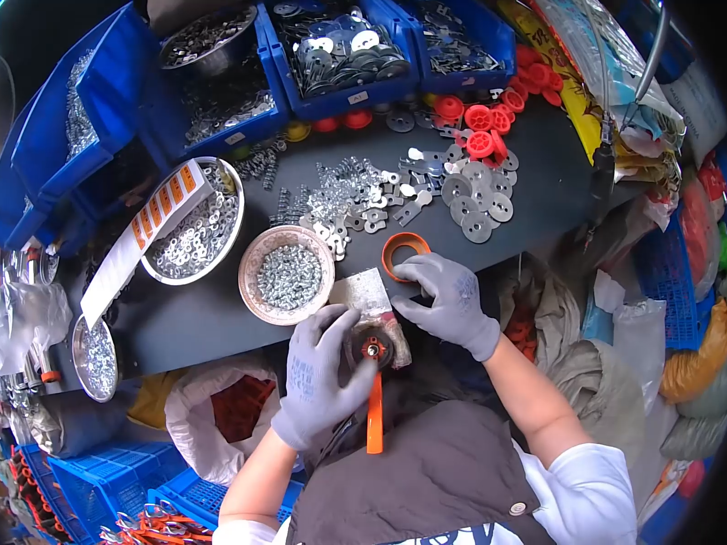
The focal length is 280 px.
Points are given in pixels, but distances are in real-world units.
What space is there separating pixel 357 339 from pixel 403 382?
0.661 ft

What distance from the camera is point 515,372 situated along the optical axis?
0.305 m

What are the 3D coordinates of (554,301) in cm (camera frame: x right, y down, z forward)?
(51.5, 7.5, 61.4)

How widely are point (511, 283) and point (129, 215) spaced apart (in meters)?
0.799

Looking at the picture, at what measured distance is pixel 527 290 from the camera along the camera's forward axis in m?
0.643

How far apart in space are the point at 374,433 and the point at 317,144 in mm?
410

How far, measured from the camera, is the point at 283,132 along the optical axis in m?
0.395

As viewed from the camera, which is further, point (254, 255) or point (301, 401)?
point (254, 255)

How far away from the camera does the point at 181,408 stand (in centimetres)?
44.1

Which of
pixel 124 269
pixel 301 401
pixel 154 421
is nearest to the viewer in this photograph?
pixel 301 401

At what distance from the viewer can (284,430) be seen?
0.263 metres

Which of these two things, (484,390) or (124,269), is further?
(484,390)

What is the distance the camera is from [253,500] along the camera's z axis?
248mm

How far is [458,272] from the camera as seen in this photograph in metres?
0.319

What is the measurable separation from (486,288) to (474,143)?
0.891ft

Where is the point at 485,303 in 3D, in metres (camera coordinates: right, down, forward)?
(0.238, 0.060, 0.504)

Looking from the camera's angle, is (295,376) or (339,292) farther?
(339,292)

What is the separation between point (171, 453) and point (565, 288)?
153.7 centimetres

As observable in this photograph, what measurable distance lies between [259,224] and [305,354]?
0.209 m

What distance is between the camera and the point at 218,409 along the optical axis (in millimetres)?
686

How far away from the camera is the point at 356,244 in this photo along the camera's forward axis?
0.378 metres

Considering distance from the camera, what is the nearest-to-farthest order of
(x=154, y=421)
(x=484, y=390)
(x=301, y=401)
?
(x=301, y=401)
(x=484, y=390)
(x=154, y=421)

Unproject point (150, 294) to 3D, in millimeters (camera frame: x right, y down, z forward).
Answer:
(-358, 38, 370)
